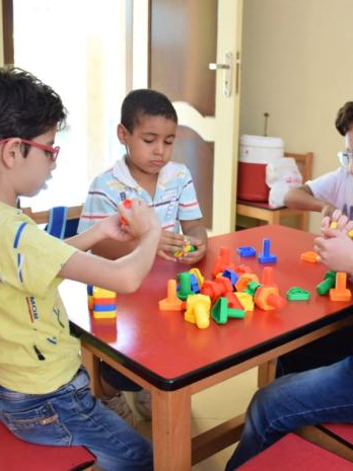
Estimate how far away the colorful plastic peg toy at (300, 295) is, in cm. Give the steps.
Edges: (286, 294), (310, 293)
Actual size ~ 6.0 cm
Size in pixels = sqrt((310 - 286)**2 + (294 - 293)**2) = 24 px
Focal length ~ 600 px
Distance from the camera = focal length * actual size / size in pixels = 600 * 6.0 / 24 = 150.0 cm
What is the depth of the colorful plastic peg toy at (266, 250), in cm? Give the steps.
Edges: (266, 238), (266, 264)
Actual size ~ 7.8 cm
Size in pixels = 264 - 238 = 26 px
Distance from the camera = focal length * actual size / size in pixels = 600 * 7.8 / 26 = 180.0 cm
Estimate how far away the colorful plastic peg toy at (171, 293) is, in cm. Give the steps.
Edges: (171, 279), (171, 311)
Actual size ~ 7.3 cm
Size in pixels = 311 - 279 = 32 px
Distance from the camera = focal length * actual size / size in pixels = 600 * 7.3 / 32 = 136.9 cm
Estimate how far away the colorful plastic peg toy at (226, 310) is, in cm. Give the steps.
Edges: (210, 312), (245, 312)
Actual size ~ 7.5 cm
Size in pixels = 245 - 210 = 35 px
Distance from the camera = focal length * actual size / size in pixels = 600 * 7.5 / 35 = 128.6 cm
